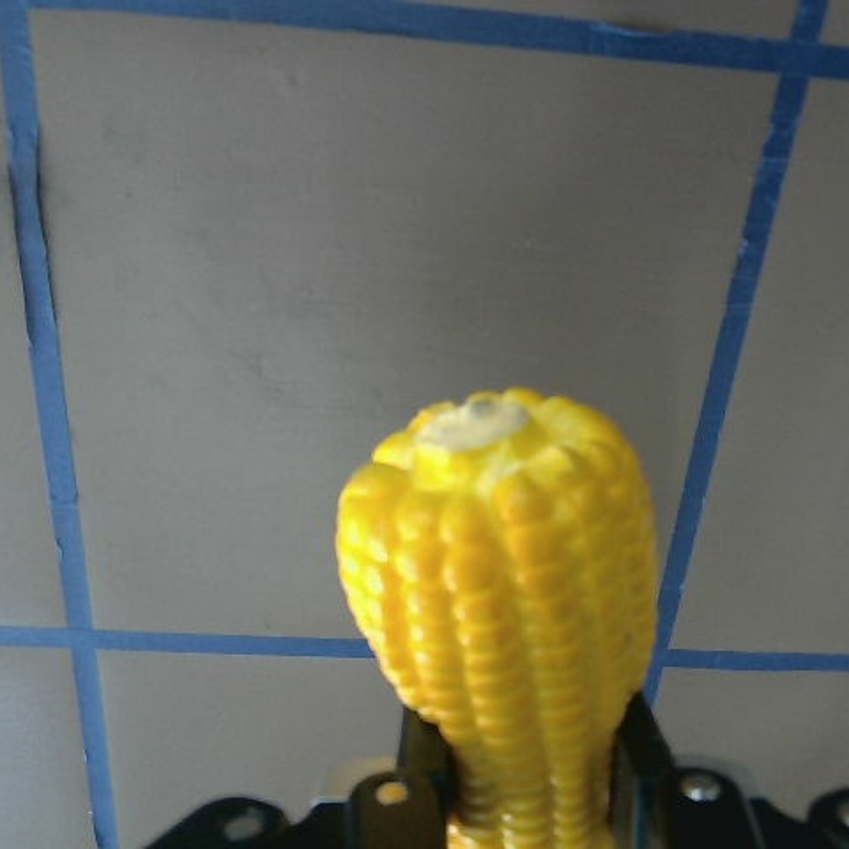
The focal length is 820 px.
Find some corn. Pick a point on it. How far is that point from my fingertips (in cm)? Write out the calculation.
Where the fingertips would meet: at (519, 721), depth: about 16.0 cm
Corn: at (496, 535), depth: about 11.2 cm
Forward = object depth - fingertip depth = 11.2 - 16.0 = -4.8 cm
Right of the fingertips: about -0.7 cm
Down from the fingertips: about -4.3 cm
Distance = sqrt(forward^2 + right^2 + down^2) = sqrt((-4.8)^2 + (-0.7)^2 + (-4.3)^2) = 6.5 cm
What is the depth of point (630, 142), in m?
0.266
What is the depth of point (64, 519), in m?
0.312
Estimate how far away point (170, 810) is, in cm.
37.8
